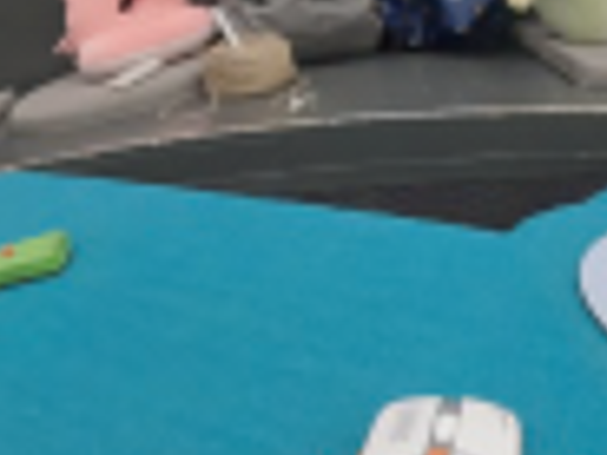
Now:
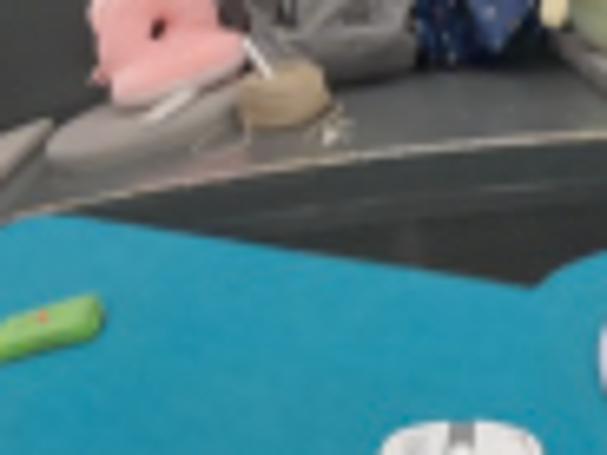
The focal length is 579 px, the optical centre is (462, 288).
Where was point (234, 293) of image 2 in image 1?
[205, 231]
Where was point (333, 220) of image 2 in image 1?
[297, 184]
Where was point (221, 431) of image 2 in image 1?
[194, 351]
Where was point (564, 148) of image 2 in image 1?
[528, 120]
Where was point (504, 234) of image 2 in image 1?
[467, 203]
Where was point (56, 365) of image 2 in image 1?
[19, 299]
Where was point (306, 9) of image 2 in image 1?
out of view
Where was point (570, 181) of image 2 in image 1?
[533, 153]
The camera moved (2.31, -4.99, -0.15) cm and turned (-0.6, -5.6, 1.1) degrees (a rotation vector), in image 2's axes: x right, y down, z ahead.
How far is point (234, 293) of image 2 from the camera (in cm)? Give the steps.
Match in image 1: (205, 231)
Lens distortion: too large to triangulate
Estimated depth ≈ 44.3 cm
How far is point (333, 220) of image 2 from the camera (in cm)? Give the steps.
Match in image 1: (297, 184)
Lens distortion: too large to triangulate
Estimated depth ≈ 73.0 cm
